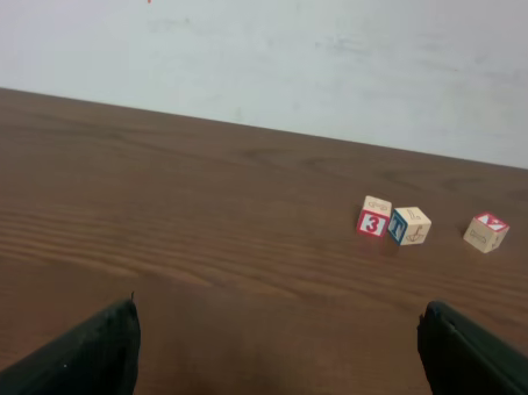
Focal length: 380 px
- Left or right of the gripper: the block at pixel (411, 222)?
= right
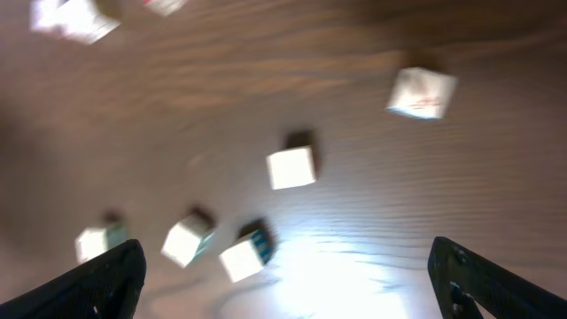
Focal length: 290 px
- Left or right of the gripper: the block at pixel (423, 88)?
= right
